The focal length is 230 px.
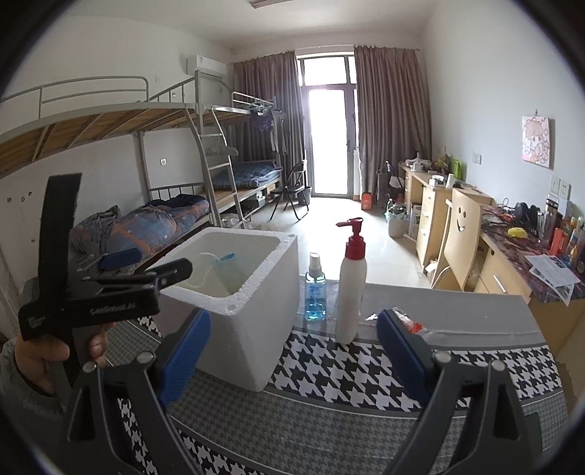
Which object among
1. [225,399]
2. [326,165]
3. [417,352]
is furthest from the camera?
[326,165]

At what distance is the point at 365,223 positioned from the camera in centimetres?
251.6

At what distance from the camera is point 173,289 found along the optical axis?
0.190m

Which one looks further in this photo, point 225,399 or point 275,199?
point 275,199

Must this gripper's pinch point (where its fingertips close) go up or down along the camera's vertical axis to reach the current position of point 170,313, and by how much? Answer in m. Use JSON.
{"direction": "down", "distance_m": 0.027}

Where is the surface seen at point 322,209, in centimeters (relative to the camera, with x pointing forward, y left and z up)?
(304.5, -41.2, 54.7)

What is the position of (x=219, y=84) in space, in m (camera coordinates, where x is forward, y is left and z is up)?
(2.680, 1.149, 2.572)

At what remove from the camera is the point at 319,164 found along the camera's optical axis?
3.357 metres

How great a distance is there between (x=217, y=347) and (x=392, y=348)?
17.2 cm

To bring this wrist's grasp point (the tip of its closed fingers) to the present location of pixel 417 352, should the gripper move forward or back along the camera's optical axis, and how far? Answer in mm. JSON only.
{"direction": "back", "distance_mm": 59}

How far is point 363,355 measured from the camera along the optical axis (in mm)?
273

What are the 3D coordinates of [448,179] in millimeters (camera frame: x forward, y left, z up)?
(1267, -1115, 494)

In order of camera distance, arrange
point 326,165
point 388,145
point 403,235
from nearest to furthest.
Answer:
point 403,235, point 388,145, point 326,165

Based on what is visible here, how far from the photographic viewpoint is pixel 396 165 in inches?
109.04

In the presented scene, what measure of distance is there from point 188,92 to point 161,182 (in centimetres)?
128.2

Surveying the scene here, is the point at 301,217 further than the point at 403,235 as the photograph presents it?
Yes

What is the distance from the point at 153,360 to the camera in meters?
0.065

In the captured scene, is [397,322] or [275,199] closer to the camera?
[397,322]

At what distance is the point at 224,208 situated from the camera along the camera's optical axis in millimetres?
2112

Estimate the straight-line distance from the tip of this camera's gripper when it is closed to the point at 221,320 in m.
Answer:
0.076

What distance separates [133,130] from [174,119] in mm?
448

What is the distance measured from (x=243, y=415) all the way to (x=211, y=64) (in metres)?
3.672

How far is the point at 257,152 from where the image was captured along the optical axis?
336.6cm

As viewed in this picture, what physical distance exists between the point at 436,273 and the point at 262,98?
3.327 m

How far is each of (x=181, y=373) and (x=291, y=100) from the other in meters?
3.557

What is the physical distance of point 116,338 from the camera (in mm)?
291

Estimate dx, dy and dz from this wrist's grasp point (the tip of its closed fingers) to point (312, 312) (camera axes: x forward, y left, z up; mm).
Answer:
(209, -29, -62)
